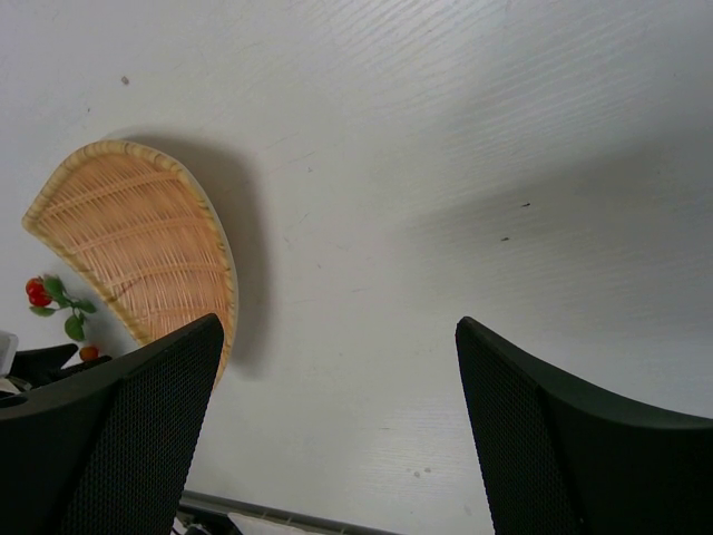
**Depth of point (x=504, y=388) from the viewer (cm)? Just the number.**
10.2

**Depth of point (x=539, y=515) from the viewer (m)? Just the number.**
0.083

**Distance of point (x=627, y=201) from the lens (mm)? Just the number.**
192

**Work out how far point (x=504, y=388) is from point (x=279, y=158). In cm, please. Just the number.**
20.7

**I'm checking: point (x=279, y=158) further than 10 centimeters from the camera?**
Yes.

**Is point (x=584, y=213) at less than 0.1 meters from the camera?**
No.

